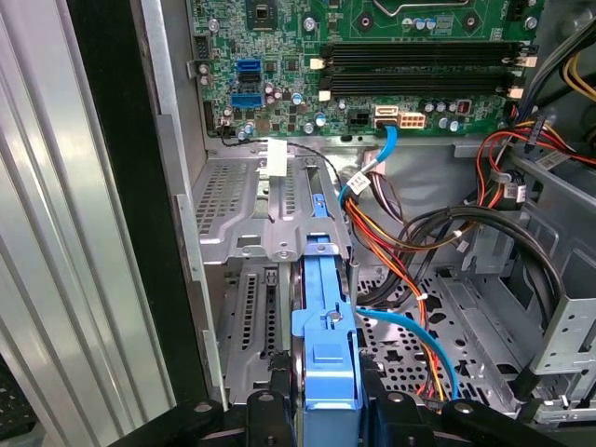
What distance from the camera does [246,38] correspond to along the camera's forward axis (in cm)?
25.7

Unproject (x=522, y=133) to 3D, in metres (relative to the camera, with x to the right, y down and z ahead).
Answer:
(0.167, -0.070, 0.270)

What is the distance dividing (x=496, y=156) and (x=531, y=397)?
0.596ft

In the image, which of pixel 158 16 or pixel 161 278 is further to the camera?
pixel 161 278

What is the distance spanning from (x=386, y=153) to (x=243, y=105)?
0.111 metres

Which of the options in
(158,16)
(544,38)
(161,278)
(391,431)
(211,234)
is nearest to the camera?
(391,431)

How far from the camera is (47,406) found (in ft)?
1.544

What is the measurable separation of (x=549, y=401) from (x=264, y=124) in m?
0.279

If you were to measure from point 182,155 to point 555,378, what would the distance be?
28.5 centimetres

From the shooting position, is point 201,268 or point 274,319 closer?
point 201,268

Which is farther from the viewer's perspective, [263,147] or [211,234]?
[263,147]

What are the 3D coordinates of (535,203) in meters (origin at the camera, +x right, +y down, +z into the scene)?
(0.180, -0.019, 0.276)

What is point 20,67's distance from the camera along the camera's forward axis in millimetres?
278

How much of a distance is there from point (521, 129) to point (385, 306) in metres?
0.181

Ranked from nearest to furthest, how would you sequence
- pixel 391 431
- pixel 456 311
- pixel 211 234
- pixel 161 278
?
pixel 391 431
pixel 161 278
pixel 211 234
pixel 456 311

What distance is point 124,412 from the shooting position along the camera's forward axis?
1.588 ft

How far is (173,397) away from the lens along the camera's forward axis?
7.77 inches

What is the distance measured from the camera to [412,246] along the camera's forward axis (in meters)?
0.281

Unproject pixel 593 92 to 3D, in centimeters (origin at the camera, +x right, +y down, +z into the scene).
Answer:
(19.3, -8.9, 23.8)

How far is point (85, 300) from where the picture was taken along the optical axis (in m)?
0.390

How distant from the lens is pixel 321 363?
0.131 meters

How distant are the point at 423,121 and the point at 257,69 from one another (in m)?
0.130

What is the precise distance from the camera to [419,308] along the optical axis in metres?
0.313
